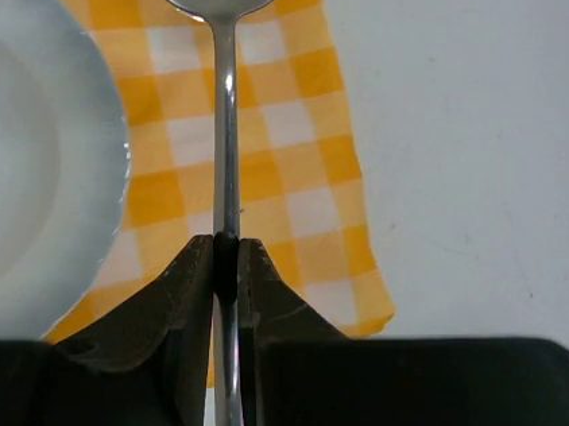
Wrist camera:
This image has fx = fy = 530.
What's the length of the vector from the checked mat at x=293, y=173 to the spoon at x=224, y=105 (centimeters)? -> 13.9 cm
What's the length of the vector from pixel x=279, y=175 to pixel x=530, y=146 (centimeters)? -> 21.3 cm
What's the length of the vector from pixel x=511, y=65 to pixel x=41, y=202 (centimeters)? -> 32.8 cm
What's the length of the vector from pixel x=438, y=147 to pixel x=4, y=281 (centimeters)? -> 26.3 cm
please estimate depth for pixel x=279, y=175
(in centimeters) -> 27.3 cm
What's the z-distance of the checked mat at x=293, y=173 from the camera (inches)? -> 10.8 in
